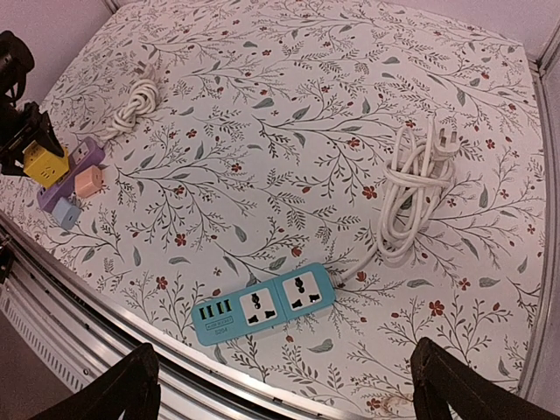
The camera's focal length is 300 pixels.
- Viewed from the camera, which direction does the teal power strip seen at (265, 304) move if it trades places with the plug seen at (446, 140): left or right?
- right
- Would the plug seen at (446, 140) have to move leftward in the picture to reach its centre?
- yes
